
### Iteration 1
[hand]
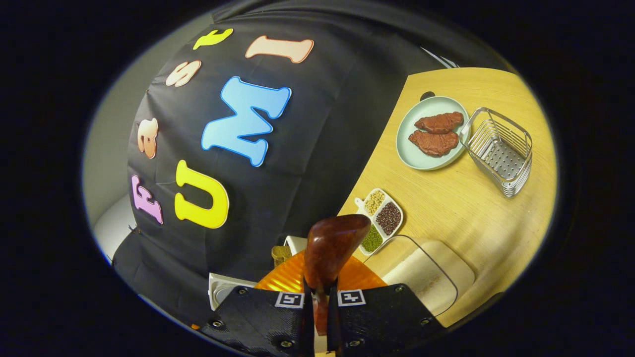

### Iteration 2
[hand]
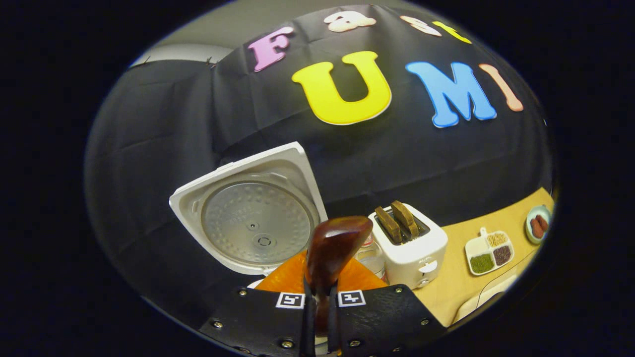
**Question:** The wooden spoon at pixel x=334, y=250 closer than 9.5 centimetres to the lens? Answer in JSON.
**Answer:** {"value": true}

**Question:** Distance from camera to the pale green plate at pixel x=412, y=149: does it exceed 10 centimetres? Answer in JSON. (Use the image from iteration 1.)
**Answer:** {"value": true}

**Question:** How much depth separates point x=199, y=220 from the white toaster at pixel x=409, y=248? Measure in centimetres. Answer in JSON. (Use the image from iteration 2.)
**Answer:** {"value_cm": 3.4}

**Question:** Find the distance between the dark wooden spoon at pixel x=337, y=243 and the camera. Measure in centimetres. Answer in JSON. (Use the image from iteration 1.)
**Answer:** {"value_cm": 7.0}

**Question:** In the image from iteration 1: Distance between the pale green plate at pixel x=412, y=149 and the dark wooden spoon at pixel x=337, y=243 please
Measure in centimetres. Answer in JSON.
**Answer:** {"value_cm": 35.8}

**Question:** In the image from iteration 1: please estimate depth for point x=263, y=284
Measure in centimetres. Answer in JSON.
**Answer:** {"value_cm": 7.7}

